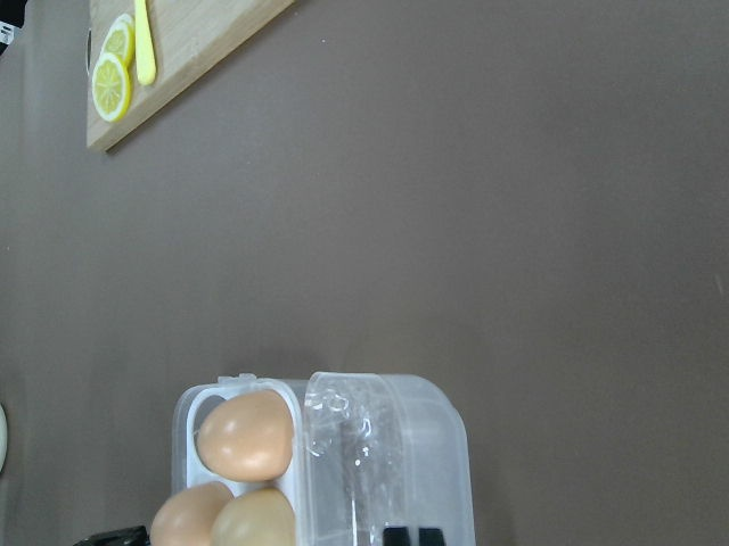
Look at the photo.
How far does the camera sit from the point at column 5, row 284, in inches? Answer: about 26.8 in
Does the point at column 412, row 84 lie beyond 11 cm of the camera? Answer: yes
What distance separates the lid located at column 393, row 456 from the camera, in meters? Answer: about 0.203 m
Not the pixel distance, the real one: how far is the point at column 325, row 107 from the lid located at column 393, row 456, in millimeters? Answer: about 208 mm
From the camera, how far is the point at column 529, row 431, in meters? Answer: about 0.213 m
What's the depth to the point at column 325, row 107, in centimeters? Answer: about 31.7 cm
